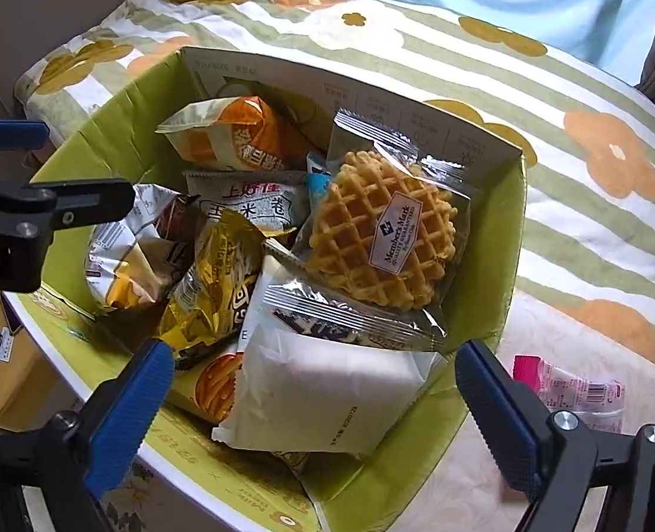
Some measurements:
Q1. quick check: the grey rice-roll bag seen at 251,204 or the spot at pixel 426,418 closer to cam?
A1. The spot at pixel 426,418

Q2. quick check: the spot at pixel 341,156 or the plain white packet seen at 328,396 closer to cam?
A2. The plain white packet seen at 328,396

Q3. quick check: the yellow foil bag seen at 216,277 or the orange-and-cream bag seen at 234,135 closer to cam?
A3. The yellow foil bag

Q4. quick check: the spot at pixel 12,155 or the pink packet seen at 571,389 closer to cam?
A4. The pink packet seen at 571,389

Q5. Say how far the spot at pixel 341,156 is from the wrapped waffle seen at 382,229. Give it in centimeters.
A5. Roughly 5.3 cm

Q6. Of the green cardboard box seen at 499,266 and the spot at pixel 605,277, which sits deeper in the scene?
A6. The spot at pixel 605,277

